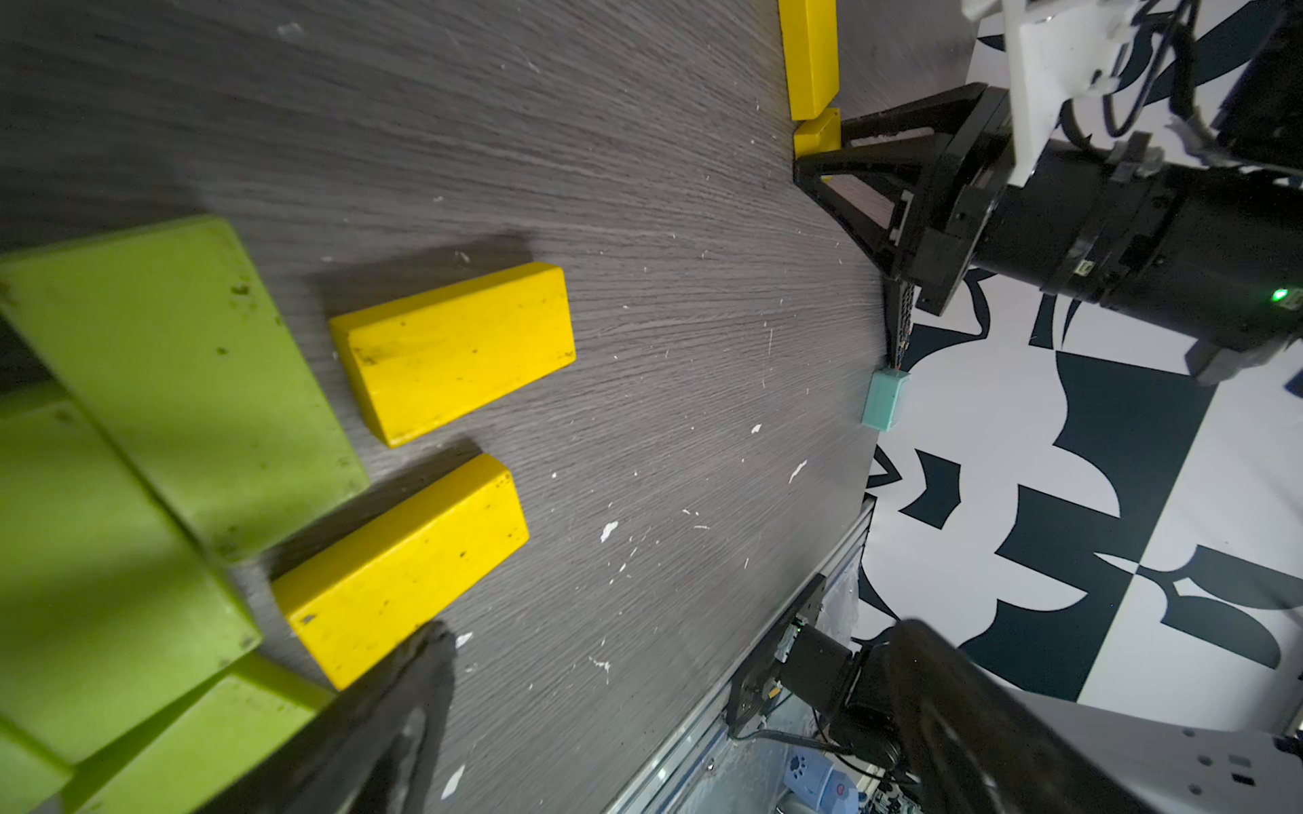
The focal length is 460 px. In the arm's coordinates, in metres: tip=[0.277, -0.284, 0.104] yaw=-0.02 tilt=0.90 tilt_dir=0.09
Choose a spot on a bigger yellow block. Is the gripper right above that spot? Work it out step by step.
Bigger yellow block: pixel (816, 91)
Spot straight below the gripper: (475, 512)
Offset right in the picture ≈ 0.203 m
Offset up in the picture ≈ 0.129 m
Picture right, in the arm's axes = (cos(yaw), sin(yaw)) = (cos(-0.02), sin(-0.02)) = (1.000, -0.020)
Picture up, in the arm's axes = (-sin(yaw), cos(yaw)) = (0.020, 1.000)
Move = offset right · picture right + offset up · picture up = 0.203 · (1.000, -0.020) + 0.129 · (0.020, 1.000) = (0.206, 0.125) m
Target = tip + move = (0.277, -0.284) + (0.206, 0.125) = (0.483, -0.159) m
Distance to move = √(0.206² + 0.125²) = 0.241 m
Lined up (within 0.02 m)? 0.241 ≥ 0.02, so no
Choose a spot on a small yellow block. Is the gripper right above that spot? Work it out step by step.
Small yellow block: pixel (355, 600)
Spot straight below the gripper: (475, 512)
Offset right in the picture ≈ -0.034 m
Offset up in the picture ≈ -0.007 m
Picture right, in the arm's axes = (cos(yaw), sin(yaw)) = (cos(-0.02), sin(-0.02)) = (1.000, -0.020)
Picture up, in the arm's axes = (-sin(yaw), cos(yaw)) = (0.020, 1.000)
Move = offset right · picture right + offset up · picture up = -0.034 · (1.000, -0.020) + (-0.007) · (0.020, 1.000) = (-0.034, -0.006) m
Target = tip + move = (0.277, -0.284) + (-0.034, -0.006) = (0.243, -0.290) m
Distance to move = √((-0.034)² + (-0.006)²) = 0.035 m
Lined up (within 0.02 m)? 0.035 ≥ 0.02, so no
